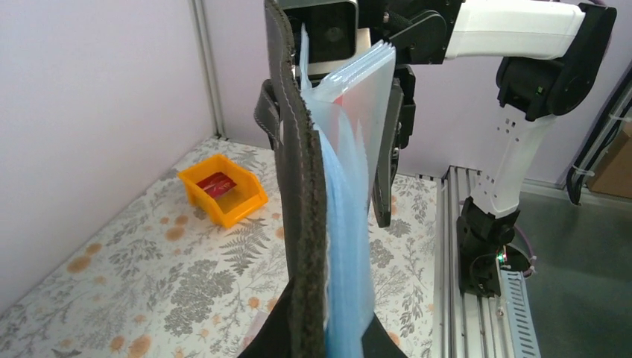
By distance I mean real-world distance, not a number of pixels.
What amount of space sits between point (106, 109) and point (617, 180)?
118.7cm

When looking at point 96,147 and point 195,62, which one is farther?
point 195,62

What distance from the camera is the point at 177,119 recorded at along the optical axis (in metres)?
0.873

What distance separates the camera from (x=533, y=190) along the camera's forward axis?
0.838 m

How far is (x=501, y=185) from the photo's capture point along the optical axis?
1.669 feet

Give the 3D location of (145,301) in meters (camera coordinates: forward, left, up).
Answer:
(0.570, 0.306, -0.220)

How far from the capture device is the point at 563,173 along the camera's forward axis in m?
0.831

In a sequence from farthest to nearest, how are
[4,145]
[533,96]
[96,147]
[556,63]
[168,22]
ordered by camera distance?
[168,22] > [96,147] > [4,145] > [533,96] > [556,63]

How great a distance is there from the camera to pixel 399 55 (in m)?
0.260

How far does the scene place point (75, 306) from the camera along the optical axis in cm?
55.9

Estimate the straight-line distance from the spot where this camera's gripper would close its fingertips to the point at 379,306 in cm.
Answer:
52.7

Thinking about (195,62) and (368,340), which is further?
(195,62)

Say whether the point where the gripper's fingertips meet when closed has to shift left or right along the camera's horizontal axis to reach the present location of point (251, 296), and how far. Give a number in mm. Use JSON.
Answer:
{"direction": "left", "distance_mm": 121}

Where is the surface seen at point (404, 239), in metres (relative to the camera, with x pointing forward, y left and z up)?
(0.699, -0.189, -0.132)

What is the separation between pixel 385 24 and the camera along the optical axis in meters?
0.256

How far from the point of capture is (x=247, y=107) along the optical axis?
0.995 metres

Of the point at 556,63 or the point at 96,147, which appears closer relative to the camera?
the point at 556,63

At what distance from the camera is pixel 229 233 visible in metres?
0.701

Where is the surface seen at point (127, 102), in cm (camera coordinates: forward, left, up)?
(70.4, 41.7, 16.6)

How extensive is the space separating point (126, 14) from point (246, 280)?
0.592 meters

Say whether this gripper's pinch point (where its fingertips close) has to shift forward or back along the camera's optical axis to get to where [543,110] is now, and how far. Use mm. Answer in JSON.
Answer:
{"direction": "forward", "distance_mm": 319}

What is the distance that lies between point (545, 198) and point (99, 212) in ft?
3.481

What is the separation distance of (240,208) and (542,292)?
0.619 m

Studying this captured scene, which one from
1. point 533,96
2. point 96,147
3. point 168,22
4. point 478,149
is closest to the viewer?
point 533,96

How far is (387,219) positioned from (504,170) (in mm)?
401

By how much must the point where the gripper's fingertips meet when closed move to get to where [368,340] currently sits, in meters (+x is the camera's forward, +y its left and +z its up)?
(-0.035, -0.008, 0.004)

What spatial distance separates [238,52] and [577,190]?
0.957 metres
